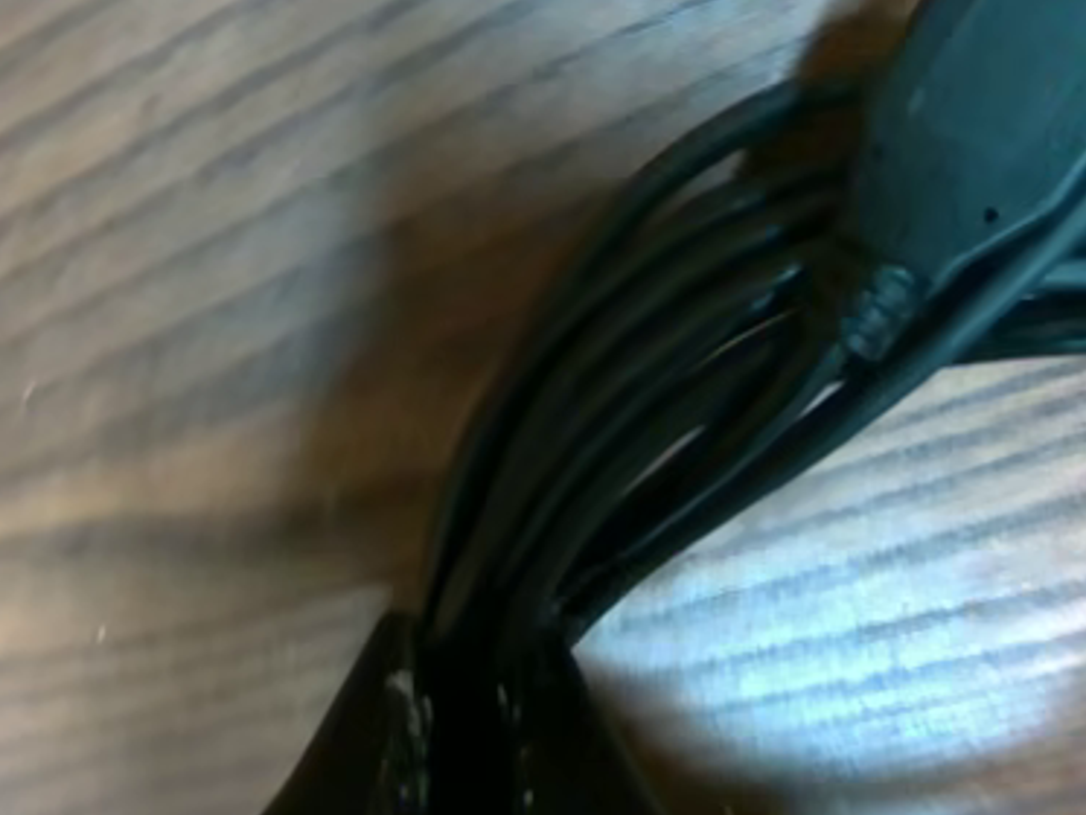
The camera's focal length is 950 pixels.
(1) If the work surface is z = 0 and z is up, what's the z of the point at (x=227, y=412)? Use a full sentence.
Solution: Relative to the work surface, the height of the point at (x=227, y=412) is 0.0 centimeters.
